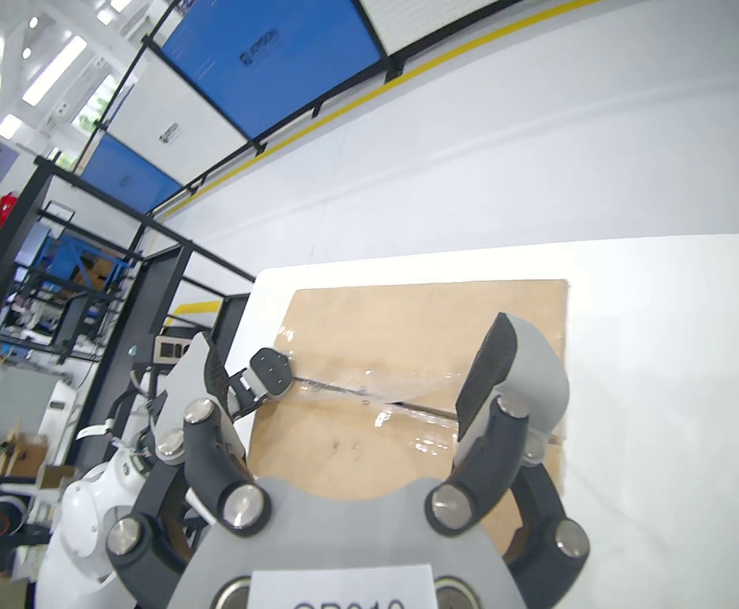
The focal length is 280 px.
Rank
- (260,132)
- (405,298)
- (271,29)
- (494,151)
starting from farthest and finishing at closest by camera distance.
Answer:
(260,132), (271,29), (494,151), (405,298)

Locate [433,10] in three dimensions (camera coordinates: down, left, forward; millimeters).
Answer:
(-1752, -458, 1516)

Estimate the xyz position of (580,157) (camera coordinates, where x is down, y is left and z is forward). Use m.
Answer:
(-0.574, -0.870, 1.018)

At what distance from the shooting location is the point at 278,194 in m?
2.128

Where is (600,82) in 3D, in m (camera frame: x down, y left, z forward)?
(-0.959, -1.052, 1.070)

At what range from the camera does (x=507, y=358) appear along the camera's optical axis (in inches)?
3.27

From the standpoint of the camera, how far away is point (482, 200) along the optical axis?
118.1 centimetres

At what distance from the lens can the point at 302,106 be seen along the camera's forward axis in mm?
2248

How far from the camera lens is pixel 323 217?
1722mm

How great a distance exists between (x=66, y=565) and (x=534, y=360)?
45.6cm

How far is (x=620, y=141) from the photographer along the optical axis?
95.1 centimetres

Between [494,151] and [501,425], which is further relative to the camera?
[494,151]

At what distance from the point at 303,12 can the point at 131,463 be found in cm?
241.6

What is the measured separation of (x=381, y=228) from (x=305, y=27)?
152.8cm

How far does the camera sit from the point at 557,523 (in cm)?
6.6

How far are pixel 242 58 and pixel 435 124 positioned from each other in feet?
5.088

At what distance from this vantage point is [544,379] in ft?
0.255

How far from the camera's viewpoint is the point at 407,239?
131.7 centimetres

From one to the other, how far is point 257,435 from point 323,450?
0.107 m

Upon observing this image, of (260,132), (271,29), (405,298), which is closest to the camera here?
(405,298)

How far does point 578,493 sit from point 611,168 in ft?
3.897

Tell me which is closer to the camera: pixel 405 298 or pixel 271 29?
pixel 405 298

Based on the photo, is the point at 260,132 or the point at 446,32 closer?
the point at 446,32
